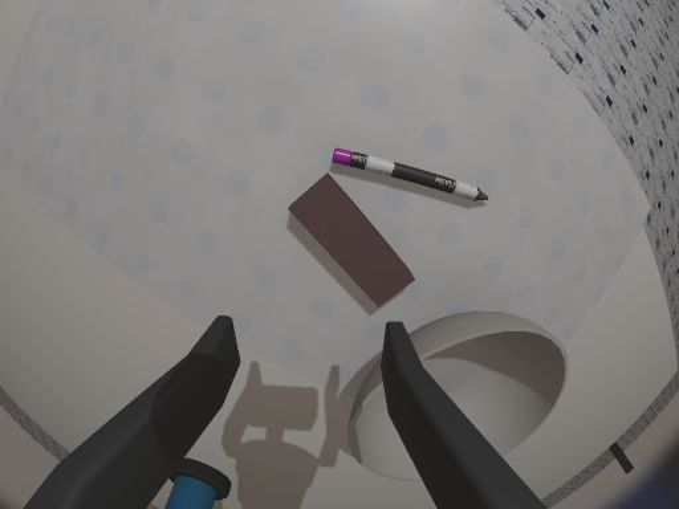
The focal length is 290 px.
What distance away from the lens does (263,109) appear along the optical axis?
15.4 cm

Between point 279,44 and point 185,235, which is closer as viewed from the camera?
point 279,44

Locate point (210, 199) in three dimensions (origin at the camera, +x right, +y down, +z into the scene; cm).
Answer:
(-8.2, -3.5, 17.2)

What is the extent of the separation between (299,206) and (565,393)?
35.4 centimetres

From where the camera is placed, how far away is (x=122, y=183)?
16.6 centimetres

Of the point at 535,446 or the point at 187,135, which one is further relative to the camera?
the point at 535,446

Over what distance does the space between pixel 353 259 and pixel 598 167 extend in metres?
0.210

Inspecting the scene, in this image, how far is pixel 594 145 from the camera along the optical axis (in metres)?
0.156

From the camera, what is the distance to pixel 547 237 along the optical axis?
182 millimetres

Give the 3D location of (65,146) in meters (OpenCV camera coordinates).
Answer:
(-0.221, -0.087, 0.152)

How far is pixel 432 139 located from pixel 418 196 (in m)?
0.036

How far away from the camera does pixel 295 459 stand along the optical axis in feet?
0.872

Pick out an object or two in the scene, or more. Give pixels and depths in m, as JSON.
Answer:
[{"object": "block", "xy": [352, 240], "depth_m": 0.166}, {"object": "bowl", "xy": [475, 378], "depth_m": 0.218}, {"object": "pen", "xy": [407, 174], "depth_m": 0.159}]

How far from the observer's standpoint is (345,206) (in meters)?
0.160

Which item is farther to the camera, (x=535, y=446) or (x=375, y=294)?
(x=535, y=446)

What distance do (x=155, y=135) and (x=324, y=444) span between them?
0.306 m

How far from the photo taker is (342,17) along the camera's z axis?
0.135 metres

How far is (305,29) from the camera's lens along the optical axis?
138 mm
